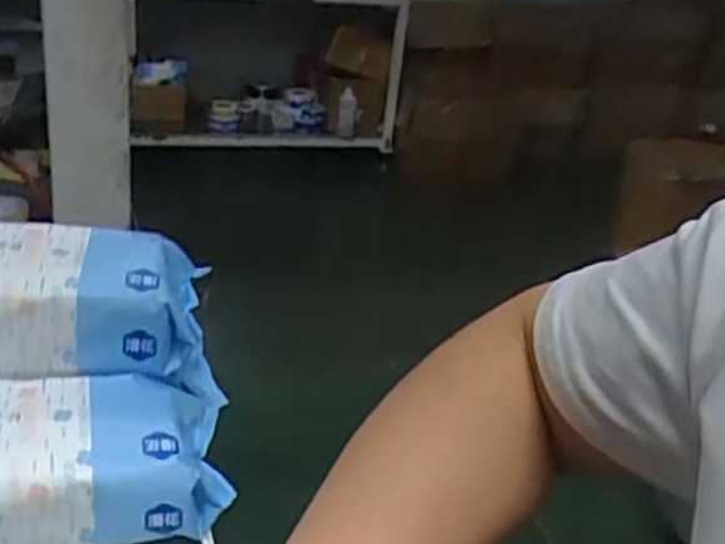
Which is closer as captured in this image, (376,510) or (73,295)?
(376,510)

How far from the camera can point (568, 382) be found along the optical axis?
34.8 centimetres

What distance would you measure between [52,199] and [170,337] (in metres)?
0.77

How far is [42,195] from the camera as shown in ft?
3.95

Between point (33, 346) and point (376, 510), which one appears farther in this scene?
point (33, 346)

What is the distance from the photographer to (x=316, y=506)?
0.35 meters

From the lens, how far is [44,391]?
494mm

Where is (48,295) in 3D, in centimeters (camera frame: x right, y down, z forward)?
(-18.3, 1.4, 49.4)

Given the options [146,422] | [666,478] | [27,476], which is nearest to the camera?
[666,478]

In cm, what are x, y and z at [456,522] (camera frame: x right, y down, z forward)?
(3.8, 10.1, 34.9)

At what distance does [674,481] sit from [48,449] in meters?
0.31

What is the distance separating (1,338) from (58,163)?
27.96 inches

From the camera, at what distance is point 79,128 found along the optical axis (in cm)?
108.8

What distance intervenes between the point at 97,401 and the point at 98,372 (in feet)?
0.09

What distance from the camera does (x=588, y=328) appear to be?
347 mm

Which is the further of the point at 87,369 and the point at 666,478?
the point at 87,369

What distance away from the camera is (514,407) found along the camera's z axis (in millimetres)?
365

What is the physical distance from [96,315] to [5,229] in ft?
0.29

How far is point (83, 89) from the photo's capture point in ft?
3.43

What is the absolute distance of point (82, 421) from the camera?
0.47 metres

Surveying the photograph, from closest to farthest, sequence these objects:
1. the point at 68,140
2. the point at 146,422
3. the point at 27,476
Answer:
the point at 27,476
the point at 146,422
the point at 68,140

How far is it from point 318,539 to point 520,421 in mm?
97

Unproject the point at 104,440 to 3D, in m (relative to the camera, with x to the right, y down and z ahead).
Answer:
(-0.142, 0.093, 0.467)
